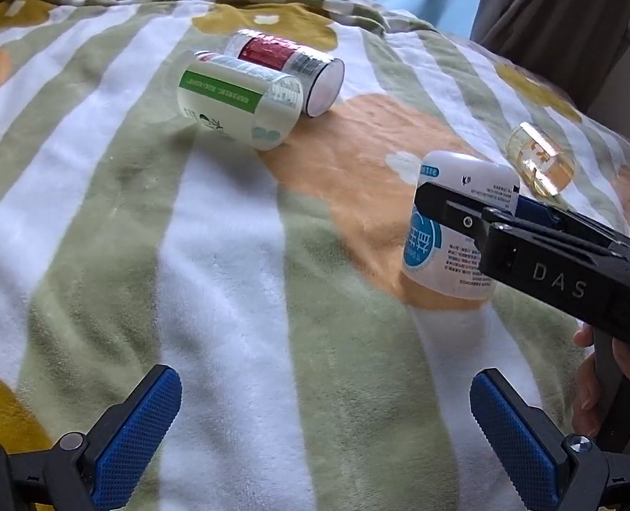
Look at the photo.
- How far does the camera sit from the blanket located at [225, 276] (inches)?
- About 6.6 in.
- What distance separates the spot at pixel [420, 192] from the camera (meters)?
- I'd say 0.166 m.
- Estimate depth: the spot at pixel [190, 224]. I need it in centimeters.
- 18.6 cm from the camera.
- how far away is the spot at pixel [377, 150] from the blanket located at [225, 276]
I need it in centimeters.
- Straight line: 19.5 cm.
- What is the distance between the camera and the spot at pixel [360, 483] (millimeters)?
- Around 122 mm.
